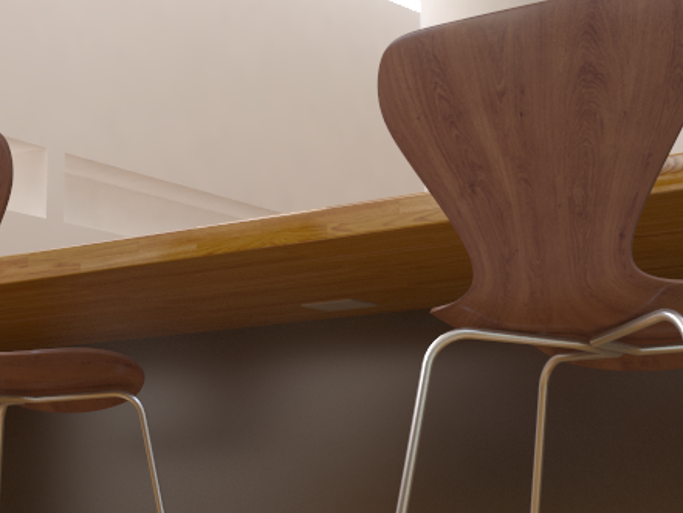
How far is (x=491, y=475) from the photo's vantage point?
262 centimetres

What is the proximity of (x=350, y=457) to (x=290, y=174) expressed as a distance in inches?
142

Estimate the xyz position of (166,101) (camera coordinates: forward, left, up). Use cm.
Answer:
(565, 70, 62)

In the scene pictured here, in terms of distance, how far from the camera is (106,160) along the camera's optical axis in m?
5.31

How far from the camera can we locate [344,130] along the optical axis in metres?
6.73

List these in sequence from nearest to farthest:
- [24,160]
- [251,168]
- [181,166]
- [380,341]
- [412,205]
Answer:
[412,205]
[380,341]
[24,160]
[181,166]
[251,168]

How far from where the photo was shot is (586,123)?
1394mm

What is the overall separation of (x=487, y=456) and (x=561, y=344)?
3.88 ft

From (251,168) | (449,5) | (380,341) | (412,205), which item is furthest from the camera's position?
(251,168)

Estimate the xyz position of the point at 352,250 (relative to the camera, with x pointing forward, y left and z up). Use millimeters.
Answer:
(2111, -17, 9)

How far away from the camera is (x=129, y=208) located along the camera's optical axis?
225 inches

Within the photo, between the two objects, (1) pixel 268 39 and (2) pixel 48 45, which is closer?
(2) pixel 48 45

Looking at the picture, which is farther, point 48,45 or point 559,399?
point 48,45

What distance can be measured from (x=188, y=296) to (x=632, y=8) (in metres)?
1.36

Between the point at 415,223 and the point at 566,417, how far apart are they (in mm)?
773

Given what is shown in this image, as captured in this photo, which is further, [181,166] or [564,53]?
[181,166]

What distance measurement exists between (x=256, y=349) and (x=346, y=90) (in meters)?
3.94

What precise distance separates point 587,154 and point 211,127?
456 cm

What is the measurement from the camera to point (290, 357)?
293 centimetres

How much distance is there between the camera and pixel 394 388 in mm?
2774

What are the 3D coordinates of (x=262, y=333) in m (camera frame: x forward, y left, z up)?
(2.98, 0.17, -0.17)

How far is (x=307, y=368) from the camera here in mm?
2900

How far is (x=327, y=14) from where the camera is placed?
6.72m
